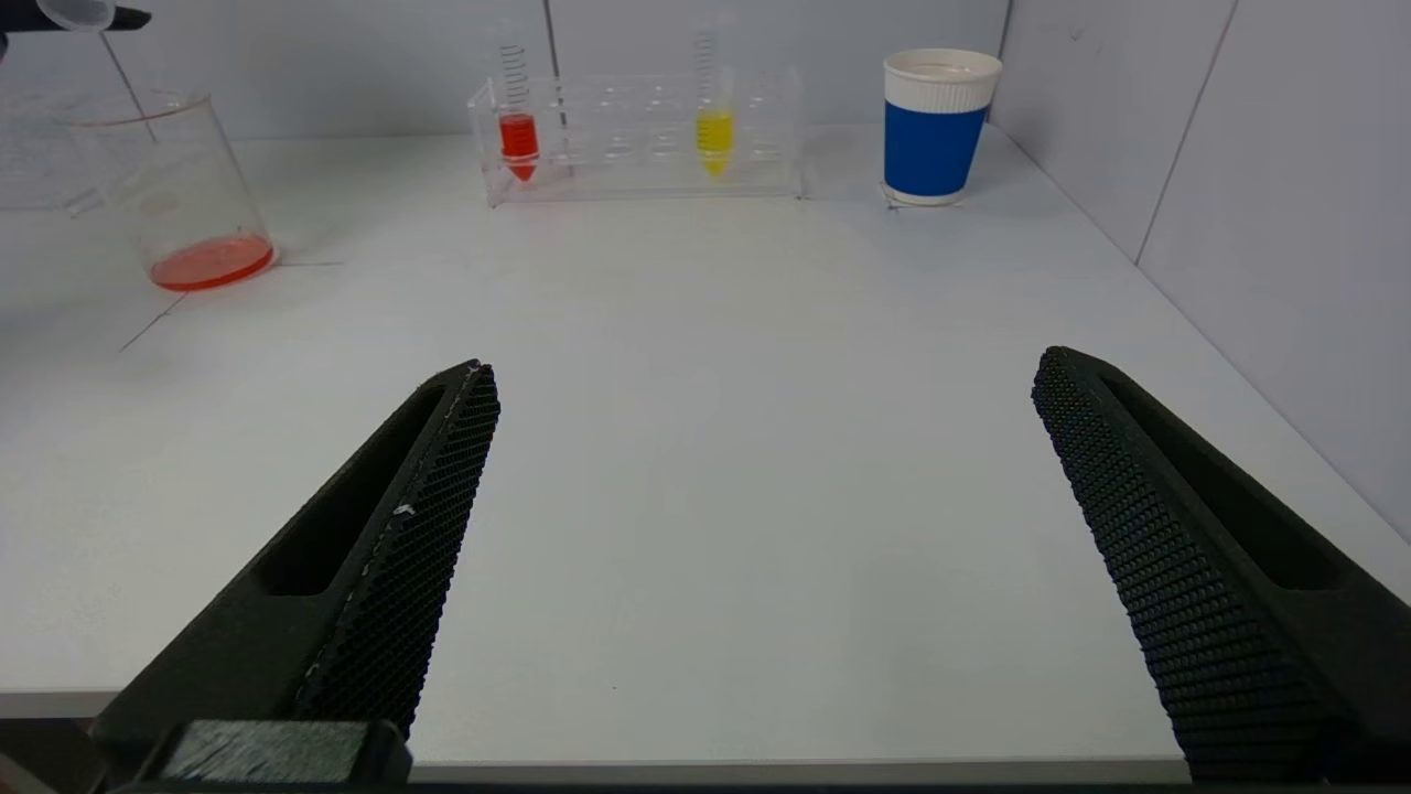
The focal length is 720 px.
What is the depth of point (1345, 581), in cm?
7.5
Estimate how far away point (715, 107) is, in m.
0.54
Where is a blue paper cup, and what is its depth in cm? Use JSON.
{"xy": [913, 174], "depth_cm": 50.5}
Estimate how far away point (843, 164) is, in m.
0.59
